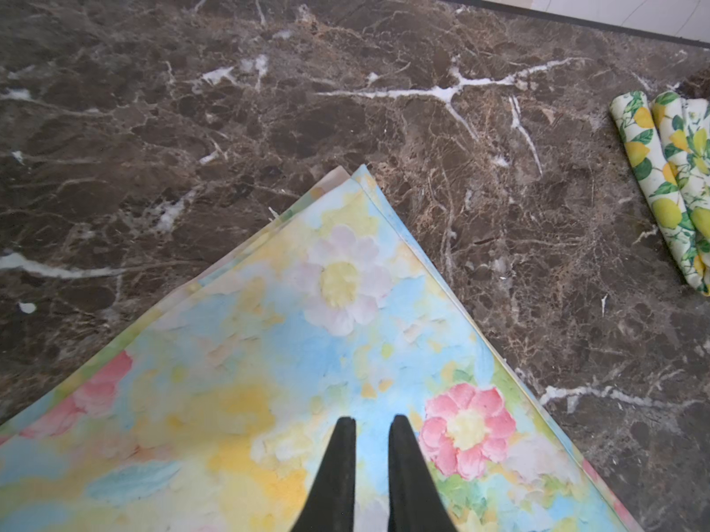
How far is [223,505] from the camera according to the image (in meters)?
0.14

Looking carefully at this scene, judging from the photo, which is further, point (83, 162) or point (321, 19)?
point (321, 19)

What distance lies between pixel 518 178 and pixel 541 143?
0.148 ft

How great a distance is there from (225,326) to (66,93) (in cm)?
14.7

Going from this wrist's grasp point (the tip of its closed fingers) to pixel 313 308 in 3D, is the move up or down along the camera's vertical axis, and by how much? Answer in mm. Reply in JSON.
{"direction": "up", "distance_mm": 29}

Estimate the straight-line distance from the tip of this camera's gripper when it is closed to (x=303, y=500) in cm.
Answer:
8.1

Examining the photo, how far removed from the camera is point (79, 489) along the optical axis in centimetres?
13.1

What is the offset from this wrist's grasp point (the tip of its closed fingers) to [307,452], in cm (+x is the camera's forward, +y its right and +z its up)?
(5.7, -2.8, -3.6)

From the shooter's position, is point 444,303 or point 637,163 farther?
point 637,163

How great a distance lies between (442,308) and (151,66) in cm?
22.2

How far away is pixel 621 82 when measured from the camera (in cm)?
29.1

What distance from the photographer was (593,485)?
178mm

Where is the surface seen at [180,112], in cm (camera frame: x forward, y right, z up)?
(18.2, -10.1, 8.4)

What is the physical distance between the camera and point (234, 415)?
0.488 ft

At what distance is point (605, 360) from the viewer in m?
0.20

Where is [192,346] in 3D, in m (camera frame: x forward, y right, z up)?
(0.153, -0.079, -0.037)

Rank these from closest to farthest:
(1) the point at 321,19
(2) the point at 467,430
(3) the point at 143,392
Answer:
(3) the point at 143,392 < (2) the point at 467,430 < (1) the point at 321,19

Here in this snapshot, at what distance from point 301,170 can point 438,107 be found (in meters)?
0.12

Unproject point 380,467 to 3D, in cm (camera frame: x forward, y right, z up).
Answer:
(15.6, 1.4, -9.9)

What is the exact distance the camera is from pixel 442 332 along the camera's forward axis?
0.597 ft

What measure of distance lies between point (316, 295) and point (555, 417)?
6.64 inches

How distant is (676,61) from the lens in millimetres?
326

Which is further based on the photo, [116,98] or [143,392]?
[116,98]

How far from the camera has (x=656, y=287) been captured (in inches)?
9.09

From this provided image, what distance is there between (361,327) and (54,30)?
0.762 feet

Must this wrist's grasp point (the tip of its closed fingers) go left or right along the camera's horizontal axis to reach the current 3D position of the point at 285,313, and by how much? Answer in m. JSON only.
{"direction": "left", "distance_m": 0.042}

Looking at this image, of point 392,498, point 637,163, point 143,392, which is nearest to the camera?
point 392,498
